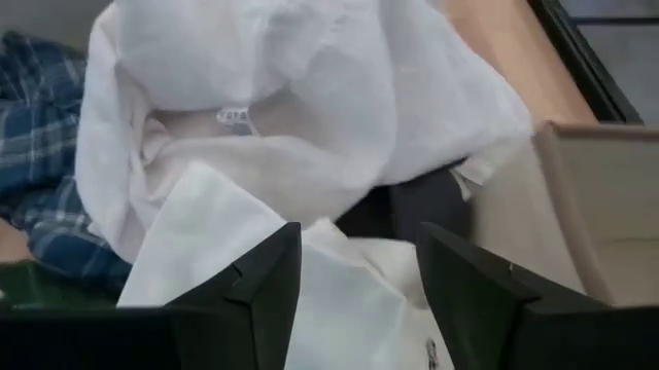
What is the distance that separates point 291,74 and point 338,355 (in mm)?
143

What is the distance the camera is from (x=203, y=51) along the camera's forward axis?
0.562 ft

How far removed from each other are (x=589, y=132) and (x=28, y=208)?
1.130ft

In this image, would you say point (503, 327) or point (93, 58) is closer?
point (503, 327)

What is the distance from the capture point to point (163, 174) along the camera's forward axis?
193 mm

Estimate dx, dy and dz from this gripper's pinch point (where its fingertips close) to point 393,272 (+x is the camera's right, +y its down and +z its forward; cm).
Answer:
(2.5, 3.0, 7.2)

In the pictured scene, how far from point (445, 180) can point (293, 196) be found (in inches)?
3.77

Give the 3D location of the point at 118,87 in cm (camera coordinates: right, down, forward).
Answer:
(-11.4, -5.2, 17.7)

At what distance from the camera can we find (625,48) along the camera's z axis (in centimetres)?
168.6

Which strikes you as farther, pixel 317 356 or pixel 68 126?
pixel 68 126

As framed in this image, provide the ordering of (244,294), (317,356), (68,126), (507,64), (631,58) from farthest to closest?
(631,58)
(507,64)
(68,126)
(317,356)
(244,294)

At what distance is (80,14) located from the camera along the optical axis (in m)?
0.318

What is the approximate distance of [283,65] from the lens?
16.8 centimetres

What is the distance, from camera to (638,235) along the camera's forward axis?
33.8 cm

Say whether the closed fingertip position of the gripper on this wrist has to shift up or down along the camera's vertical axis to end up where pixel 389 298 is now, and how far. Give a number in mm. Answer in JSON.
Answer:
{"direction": "down", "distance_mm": 38}

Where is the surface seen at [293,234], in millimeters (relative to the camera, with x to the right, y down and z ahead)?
(-10, 14, 92)

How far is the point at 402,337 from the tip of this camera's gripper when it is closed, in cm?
7.7

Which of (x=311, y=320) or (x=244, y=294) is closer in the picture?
(x=244, y=294)

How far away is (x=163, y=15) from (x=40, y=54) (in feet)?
0.658

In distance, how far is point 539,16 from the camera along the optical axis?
1.703 ft

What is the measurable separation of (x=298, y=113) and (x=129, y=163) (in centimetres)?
10.0

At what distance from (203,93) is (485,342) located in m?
0.174

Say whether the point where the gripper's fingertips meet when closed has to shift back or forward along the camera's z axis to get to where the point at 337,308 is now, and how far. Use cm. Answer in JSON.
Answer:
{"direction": "forward", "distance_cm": 5.5}

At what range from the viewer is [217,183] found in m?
0.171

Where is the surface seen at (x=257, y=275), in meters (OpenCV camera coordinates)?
(-0.015, 0.019, 0.068)

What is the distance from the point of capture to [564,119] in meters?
0.425

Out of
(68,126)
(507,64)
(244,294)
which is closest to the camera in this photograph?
(244,294)
